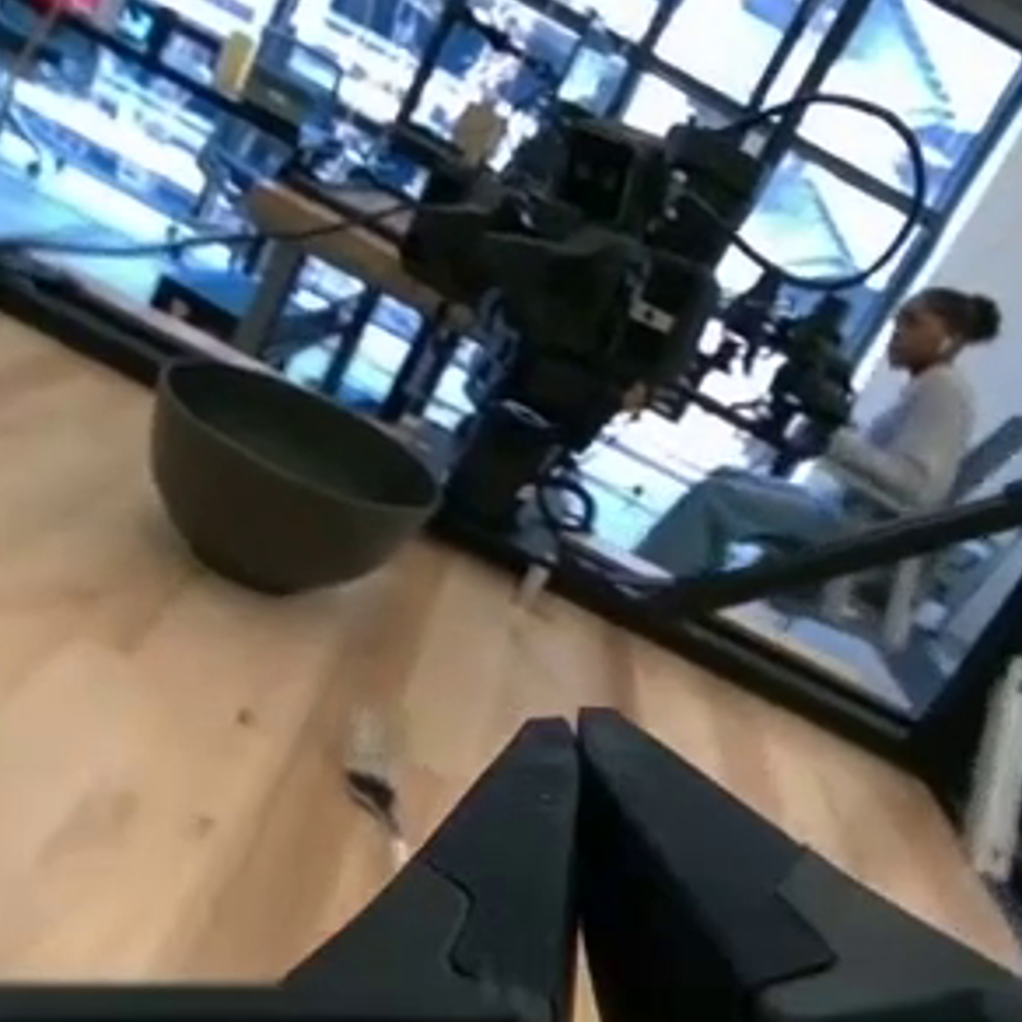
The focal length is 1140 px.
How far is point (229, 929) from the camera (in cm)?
33.6
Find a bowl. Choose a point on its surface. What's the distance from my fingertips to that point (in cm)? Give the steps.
Where the fingertips would meet: at (567, 764), depth: about 11.0 cm
Bowl: at (299, 495), depth: about 49.1 cm
Forward = object depth - fingertip depth = 49.1 - 11.0 = 38.1 cm
Right of the fingertips: about -8.0 cm
Down from the fingertips: about -5.0 cm
Straight-line distance = sqrt(forward^2 + right^2 + down^2) = sqrt(38.1^2 + (-8.0)^2 + (-5.0)^2) = 39.3 cm
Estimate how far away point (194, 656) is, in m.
0.46
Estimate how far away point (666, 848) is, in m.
0.08
